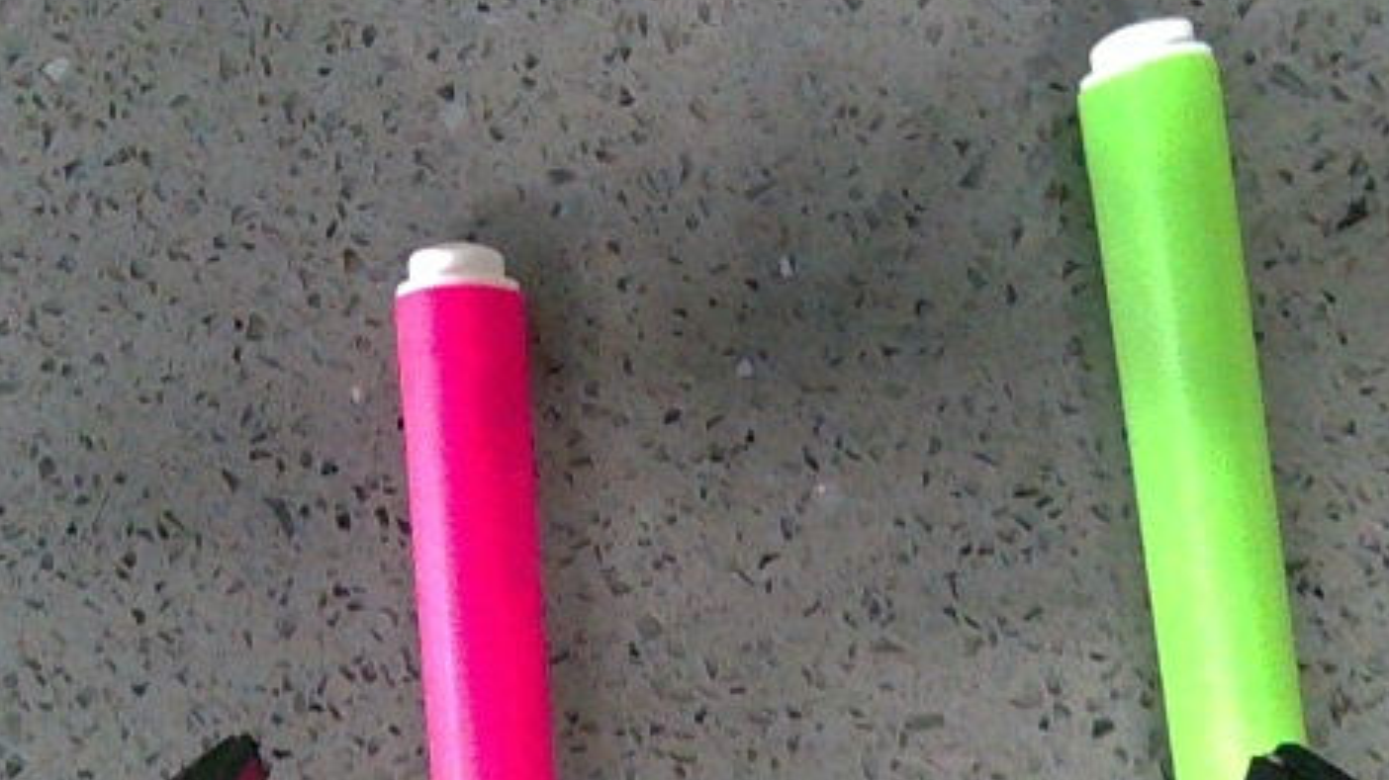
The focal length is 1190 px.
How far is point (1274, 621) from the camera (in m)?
0.13
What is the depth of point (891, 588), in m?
0.15
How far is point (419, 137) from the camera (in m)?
0.15
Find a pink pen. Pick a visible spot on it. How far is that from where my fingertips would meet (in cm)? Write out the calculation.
Where the fingertips would meet: at (729, 778), depth ≈ 10.0 cm
Pink pen: at (461, 306), depth ≈ 13.8 cm
Forward = object depth - fingertip depth = 13.8 - 10.0 = 3.8 cm
Right of the fingertips ≈ -2.8 cm
Down from the fingertips ≈ -4.7 cm
Distance = sqrt(forward^2 + right^2 + down^2) = sqrt(3.8^2 + (-2.8)^2 + (-4.7)^2) = 6.7 cm
